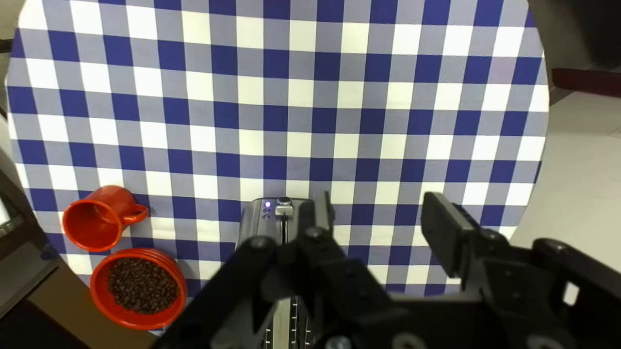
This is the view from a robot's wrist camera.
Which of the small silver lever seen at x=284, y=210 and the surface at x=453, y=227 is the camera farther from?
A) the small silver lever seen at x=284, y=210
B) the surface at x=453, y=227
A
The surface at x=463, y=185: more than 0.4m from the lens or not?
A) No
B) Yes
B
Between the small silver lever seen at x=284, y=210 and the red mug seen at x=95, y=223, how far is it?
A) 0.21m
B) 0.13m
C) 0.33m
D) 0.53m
C
